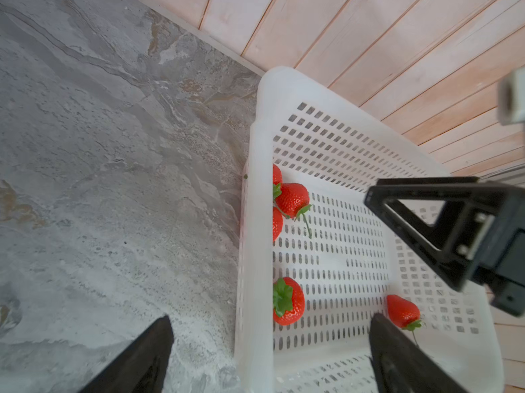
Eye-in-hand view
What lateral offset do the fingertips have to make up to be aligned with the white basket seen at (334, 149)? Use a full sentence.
Laterally, the white basket seen at (334, 149) lies away from the gripper tips by 7.5 cm to the right.
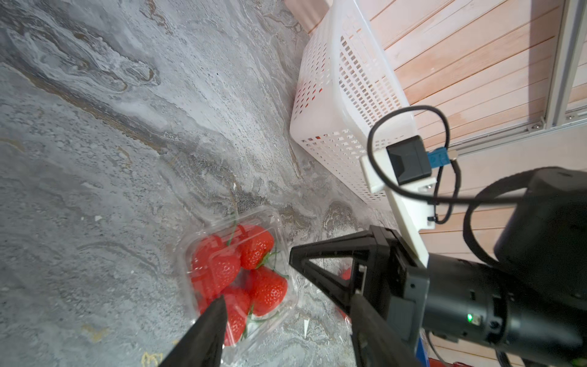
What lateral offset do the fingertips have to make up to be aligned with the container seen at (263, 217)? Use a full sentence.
Laterally, the container seen at (263, 217) lies away from the gripper tips by 2.8 cm to the left.
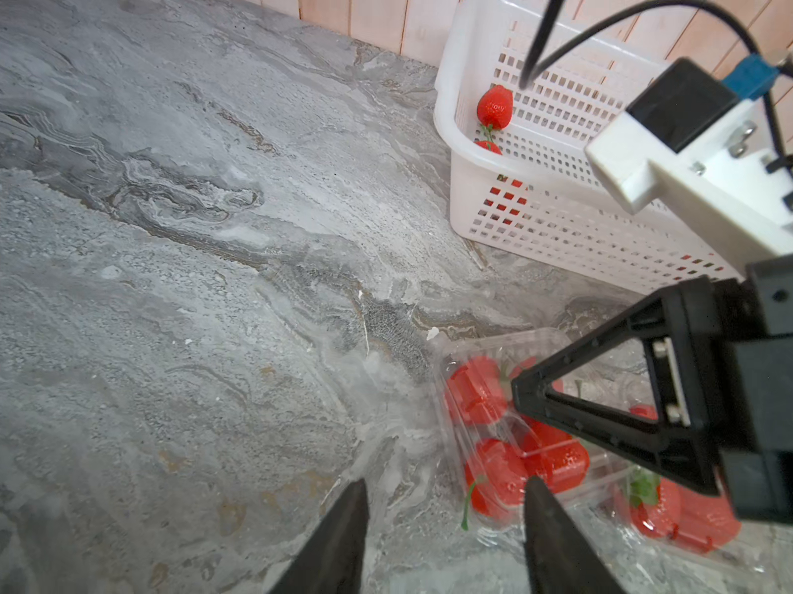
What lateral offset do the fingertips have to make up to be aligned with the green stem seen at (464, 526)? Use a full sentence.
Laterally, the green stem seen at (464, 526) lies away from the gripper tips by 1.2 cm to the right.
